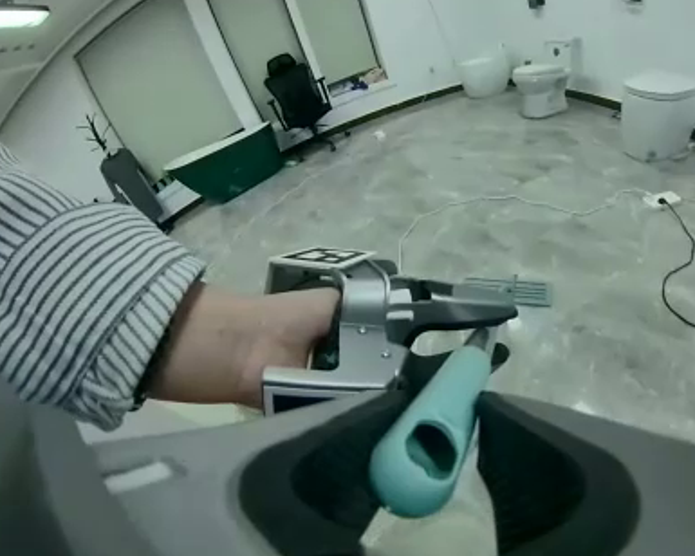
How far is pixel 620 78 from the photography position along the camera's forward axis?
1185mm

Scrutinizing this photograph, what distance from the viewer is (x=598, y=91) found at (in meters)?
1.47

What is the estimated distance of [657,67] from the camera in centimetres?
80.3

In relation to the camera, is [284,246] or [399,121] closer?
[284,246]

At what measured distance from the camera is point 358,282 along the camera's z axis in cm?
17.7

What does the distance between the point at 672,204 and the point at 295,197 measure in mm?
2599

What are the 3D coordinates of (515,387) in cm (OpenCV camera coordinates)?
(47.7, 34.3, 68.1)

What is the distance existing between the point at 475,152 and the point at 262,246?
1.65 m

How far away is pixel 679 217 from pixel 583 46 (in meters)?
2.11

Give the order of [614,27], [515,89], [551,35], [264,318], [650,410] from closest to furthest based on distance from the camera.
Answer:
1. [264,318]
2. [650,410]
3. [614,27]
4. [551,35]
5. [515,89]

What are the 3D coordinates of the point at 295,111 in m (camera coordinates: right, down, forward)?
(-0.675, -1.817, 2.846)

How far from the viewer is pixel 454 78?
292.8 cm

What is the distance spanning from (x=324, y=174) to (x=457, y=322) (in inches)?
97.54

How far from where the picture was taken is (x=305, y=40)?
8.632 ft

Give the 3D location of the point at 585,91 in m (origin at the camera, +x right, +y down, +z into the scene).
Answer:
(2.168, -1.869, 1.606)

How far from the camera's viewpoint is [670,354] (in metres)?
0.44

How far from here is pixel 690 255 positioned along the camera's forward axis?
0.52 m

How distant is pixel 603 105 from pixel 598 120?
0.42 m

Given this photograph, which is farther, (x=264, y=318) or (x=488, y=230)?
(x=488, y=230)

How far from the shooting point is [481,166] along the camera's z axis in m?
1.52

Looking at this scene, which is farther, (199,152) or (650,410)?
(199,152)

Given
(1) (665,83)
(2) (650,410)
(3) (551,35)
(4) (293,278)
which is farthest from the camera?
(3) (551,35)

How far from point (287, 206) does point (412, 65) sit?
248.6 centimetres
